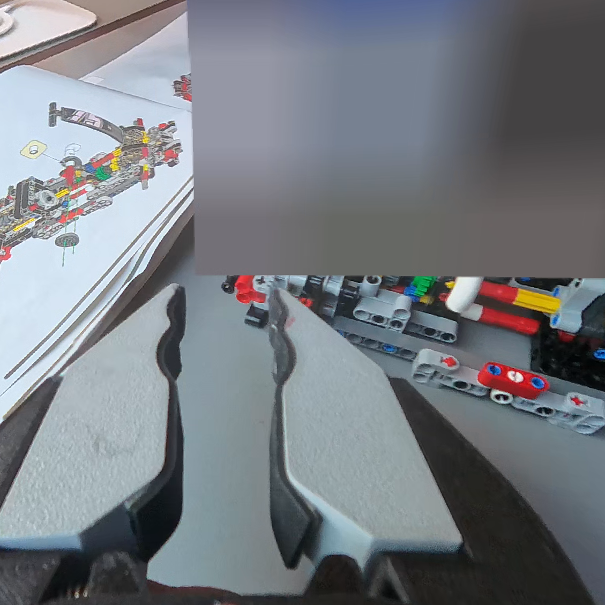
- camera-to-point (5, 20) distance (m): 0.434
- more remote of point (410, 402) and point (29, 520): point (410, 402)
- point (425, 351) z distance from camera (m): 0.201
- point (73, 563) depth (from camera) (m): 0.055
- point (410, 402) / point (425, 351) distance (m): 0.114
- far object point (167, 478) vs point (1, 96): point (1, 96)
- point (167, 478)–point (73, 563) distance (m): 0.018
